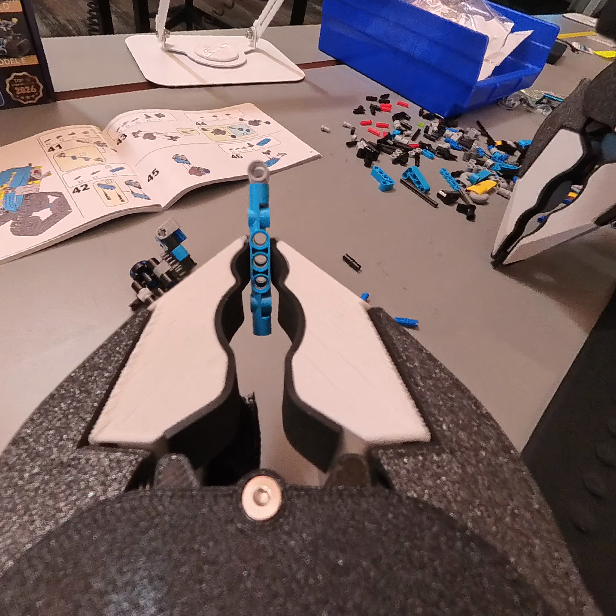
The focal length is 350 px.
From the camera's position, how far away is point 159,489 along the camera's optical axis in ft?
0.17

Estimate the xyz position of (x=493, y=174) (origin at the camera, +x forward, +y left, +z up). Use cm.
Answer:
(40.1, -20.3, 15.2)

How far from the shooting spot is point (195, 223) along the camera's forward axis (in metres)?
0.26

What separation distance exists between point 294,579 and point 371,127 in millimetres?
464

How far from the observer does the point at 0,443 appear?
6.03 inches

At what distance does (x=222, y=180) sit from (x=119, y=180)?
8.3cm

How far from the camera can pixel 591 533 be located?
0.18 metres

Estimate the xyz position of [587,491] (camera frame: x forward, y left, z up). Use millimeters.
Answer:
(195, -131, -86)

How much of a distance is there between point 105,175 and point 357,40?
45.6 cm

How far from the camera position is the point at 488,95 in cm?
47.4

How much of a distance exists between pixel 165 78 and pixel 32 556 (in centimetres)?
48.3

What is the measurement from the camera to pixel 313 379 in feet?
0.26

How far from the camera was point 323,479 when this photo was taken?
7.14 inches

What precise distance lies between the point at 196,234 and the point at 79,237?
8.3cm

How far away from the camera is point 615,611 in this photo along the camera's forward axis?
6.51 inches

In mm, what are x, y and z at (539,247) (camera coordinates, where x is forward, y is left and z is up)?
(285, -174, 49)

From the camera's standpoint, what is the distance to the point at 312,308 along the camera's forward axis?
0.10 meters
